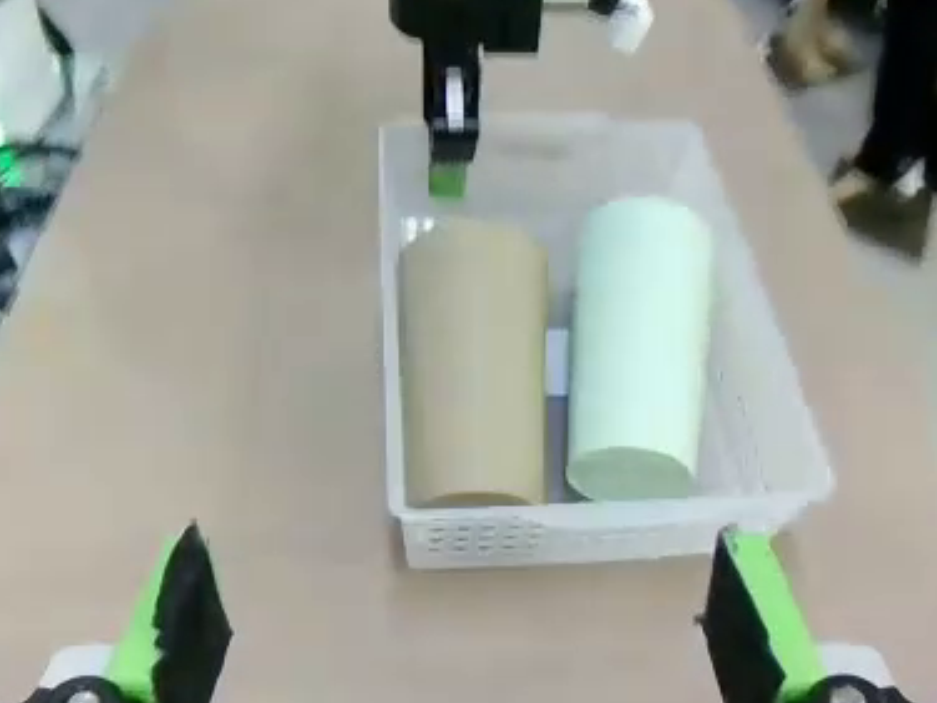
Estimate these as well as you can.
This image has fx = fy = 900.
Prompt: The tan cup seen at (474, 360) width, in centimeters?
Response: 7.3 centimeters.

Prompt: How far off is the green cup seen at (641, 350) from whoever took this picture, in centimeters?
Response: 44.7 centimeters.

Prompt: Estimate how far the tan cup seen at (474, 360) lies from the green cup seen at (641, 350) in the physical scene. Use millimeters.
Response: 84 millimeters.

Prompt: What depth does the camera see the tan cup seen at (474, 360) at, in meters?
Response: 0.439 meters.

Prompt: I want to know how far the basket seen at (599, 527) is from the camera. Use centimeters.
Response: 39.7 centimeters.

